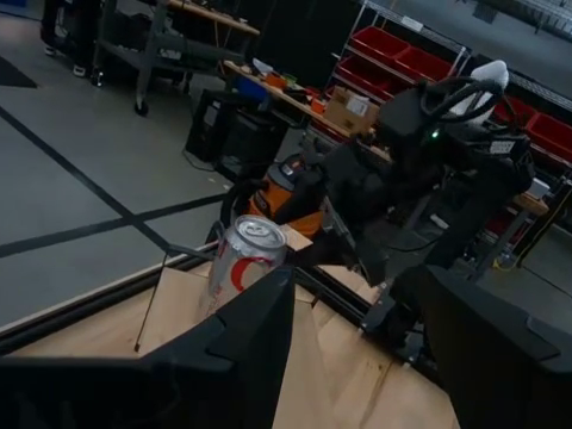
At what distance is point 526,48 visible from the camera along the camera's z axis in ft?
13.61

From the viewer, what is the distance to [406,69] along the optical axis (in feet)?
13.08

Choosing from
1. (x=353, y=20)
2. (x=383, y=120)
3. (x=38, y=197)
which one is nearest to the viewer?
(x=383, y=120)

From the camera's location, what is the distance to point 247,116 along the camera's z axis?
2.95 metres

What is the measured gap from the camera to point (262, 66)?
124.25 inches

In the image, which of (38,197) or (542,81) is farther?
(542,81)

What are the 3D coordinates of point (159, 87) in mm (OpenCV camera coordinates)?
(-1332, -1343, 4235)

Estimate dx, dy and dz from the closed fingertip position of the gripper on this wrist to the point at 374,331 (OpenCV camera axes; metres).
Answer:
(0.155, 0.213, 0.641)

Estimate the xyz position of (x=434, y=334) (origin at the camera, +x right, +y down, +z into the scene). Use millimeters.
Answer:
(37, 30, 92)

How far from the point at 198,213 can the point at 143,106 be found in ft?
5.01

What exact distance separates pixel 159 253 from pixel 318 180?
69.28 inches

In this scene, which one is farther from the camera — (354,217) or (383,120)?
(354,217)

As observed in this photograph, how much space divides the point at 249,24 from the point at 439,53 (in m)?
2.10

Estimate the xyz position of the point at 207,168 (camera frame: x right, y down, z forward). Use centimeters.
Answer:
(-60.7, -36.1, 312.3)

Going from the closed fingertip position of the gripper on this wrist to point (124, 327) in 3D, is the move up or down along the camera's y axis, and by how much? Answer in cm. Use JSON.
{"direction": "down", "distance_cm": 13.9}

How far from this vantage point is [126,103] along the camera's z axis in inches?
139.96

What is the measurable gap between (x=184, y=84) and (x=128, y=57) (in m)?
0.94

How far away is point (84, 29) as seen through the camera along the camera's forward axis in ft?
11.52

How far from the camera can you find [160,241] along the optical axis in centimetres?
213.5

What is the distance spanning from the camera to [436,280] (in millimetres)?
90

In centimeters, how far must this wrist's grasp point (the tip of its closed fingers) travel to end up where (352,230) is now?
30.6

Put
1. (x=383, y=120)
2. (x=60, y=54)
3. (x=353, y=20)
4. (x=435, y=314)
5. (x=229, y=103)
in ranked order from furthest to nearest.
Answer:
(x=353, y=20), (x=60, y=54), (x=229, y=103), (x=383, y=120), (x=435, y=314)

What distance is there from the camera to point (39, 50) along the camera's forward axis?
3.77 m

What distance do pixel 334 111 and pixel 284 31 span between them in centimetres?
194.1

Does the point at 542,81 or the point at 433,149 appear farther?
the point at 542,81

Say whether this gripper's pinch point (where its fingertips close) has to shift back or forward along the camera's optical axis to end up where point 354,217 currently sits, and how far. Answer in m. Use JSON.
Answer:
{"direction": "forward", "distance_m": 0.311}

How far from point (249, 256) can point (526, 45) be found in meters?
5.08
